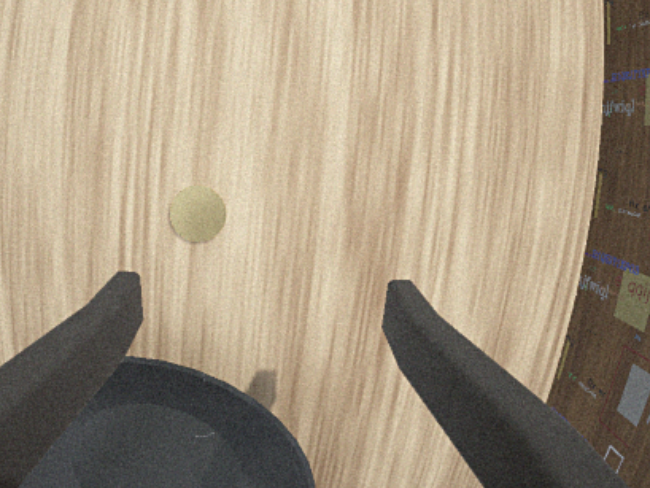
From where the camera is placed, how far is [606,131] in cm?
60.9

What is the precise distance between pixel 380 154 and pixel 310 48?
0.184 feet

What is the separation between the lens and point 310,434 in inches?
9.42

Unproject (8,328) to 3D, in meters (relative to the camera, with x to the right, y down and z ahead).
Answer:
(-0.158, 0.046, 0.206)

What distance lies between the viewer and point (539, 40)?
0.211 m

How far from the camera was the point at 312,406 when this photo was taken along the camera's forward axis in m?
0.235

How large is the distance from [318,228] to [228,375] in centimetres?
8.4

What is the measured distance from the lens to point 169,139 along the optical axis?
0.198 metres

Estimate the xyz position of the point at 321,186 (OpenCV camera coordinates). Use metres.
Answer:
(-0.001, -0.025, 0.212)

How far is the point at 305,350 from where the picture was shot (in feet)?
0.748

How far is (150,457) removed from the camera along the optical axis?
227mm

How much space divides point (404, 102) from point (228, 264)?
107 millimetres

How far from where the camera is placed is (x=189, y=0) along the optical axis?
7.33 inches
